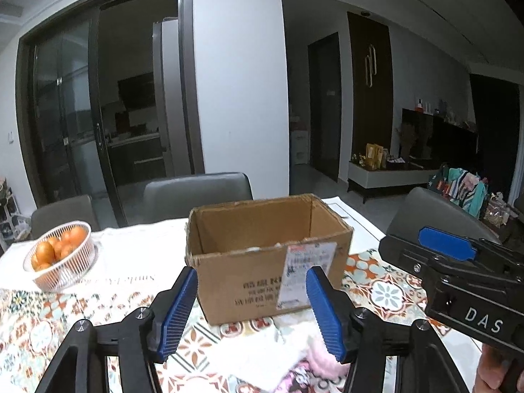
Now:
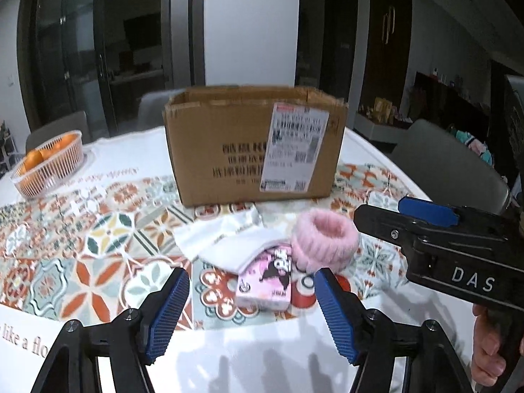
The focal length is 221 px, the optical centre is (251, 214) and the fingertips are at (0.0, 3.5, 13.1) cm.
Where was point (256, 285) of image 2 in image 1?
out of view
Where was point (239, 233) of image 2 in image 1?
[264, 353]
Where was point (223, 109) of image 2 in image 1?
[242, 257]
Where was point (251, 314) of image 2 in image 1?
out of view
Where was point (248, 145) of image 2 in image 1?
[265, 280]
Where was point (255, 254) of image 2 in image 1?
[282, 377]
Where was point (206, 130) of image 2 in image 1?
[228, 273]
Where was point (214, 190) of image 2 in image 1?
[236, 312]
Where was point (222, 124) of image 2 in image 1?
[243, 269]
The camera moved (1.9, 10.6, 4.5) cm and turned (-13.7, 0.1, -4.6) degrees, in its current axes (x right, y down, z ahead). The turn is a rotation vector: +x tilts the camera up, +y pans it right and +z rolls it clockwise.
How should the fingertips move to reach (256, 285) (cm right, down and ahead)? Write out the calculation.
Same point in image 1: out of view, so can't triangulate
Estimated depth ~ 19.7 cm
Right of the camera ~ 0.5 cm
Down from the camera ~ 6.6 cm
From the fingertips = (right, down, depth) - fingertips = (0.5, 6.6, 19.7) - (0.0, 3.5, 13.1) = (0.5, 3.1, 6.6) cm
Between the fingers? no
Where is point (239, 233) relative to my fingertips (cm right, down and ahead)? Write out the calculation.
Same point in image 1: (264, 353)
Lens distortion: too large to triangulate
Estimated depth ~ 26.5 cm
Right of the camera = (x - centre x) * depth / focal length = (239 - 251) * 26.5 / 221 = -1.4 cm
Down from the camera = (y - centre y) * depth / focal length = (233 - 214) * 26.5 / 221 = 2.3 cm
From the fingertips = (right, down, depth) - fingertips = (-1.4, 2.3, 26.5) - (0.0, 3.5, 13.1) = (-1.4, -1.2, 13.4) cm
Between the fingers? no
